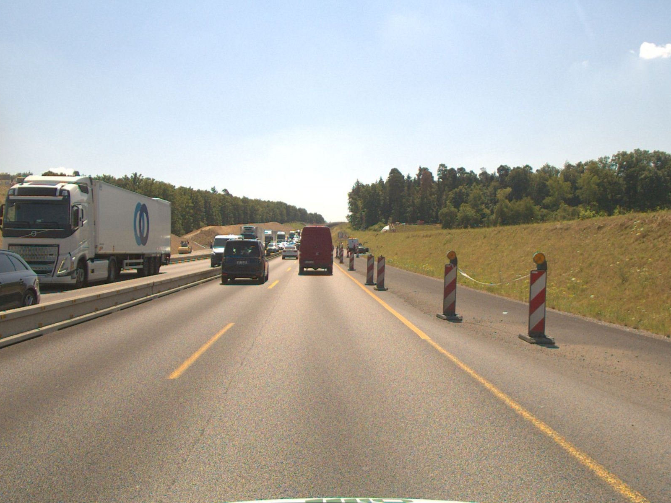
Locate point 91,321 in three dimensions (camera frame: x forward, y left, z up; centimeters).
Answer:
(1400, 507, -139)

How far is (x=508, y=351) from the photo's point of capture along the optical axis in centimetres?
1052

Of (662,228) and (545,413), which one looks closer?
(545,413)

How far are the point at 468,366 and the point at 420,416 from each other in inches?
114

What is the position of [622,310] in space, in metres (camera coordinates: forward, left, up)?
(17.21, -7.22, -1.43)

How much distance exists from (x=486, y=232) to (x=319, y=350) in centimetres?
4331

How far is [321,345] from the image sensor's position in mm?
10880

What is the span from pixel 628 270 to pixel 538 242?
1347cm

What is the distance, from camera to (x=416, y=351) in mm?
10317

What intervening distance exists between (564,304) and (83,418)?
17.1 meters

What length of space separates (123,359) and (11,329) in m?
2.54

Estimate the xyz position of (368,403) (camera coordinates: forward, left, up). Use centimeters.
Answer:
(674, -32, -144)

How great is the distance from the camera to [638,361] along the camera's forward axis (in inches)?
384

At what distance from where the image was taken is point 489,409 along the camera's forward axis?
6649 mm

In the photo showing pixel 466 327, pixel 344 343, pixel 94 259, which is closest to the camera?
pixel 344 343

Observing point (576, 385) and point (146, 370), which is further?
point (146, 370)

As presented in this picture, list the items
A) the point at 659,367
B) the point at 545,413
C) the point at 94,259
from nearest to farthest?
1. the point at 545,413
2. the point at 659,367
3. the point at 94,259

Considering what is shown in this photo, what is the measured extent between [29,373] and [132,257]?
2397cm

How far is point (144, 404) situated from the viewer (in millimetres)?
6580

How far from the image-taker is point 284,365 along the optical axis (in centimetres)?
889

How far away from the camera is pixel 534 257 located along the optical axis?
116ft

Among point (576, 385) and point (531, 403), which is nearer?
point (531, 403)

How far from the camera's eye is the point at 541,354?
10144 millimetres
